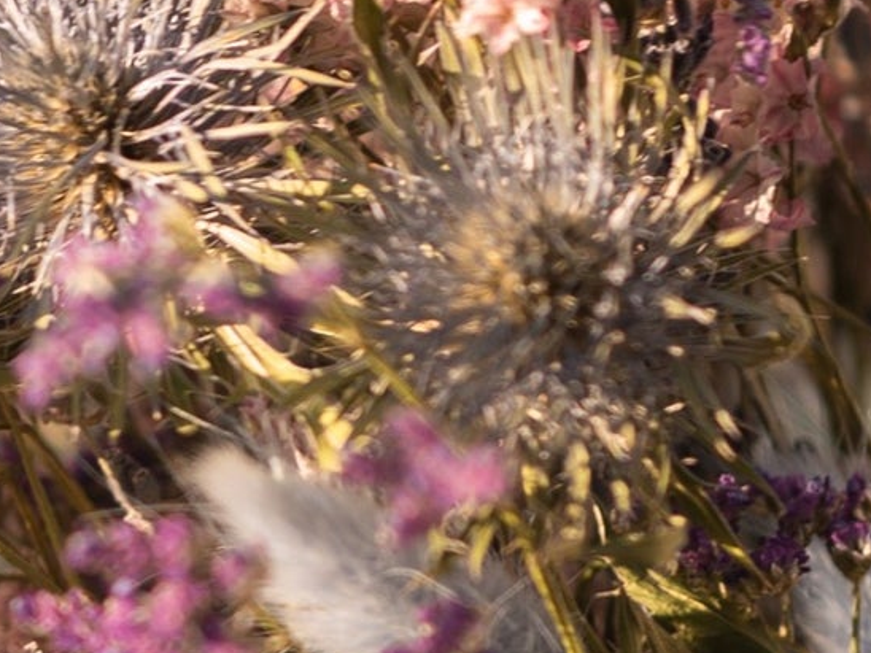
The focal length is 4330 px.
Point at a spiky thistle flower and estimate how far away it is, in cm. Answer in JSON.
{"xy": [558, 259], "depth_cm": 33.7}
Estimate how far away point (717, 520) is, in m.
0.358
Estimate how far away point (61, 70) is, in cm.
35.0
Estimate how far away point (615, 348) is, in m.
0.339
